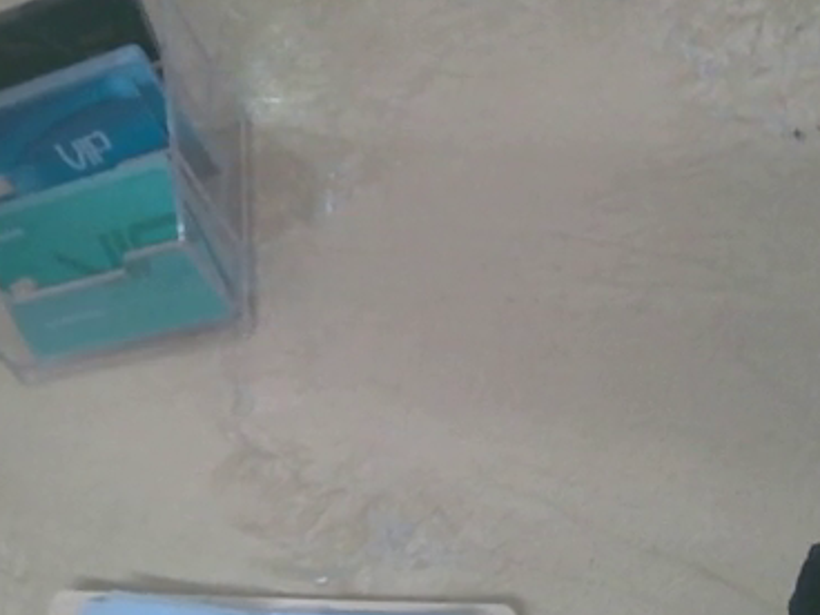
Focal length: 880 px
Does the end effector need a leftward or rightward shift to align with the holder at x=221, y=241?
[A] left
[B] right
[A]
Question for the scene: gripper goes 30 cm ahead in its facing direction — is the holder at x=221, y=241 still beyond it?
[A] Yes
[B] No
[B]
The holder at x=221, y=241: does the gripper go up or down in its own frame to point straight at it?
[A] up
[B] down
[B]
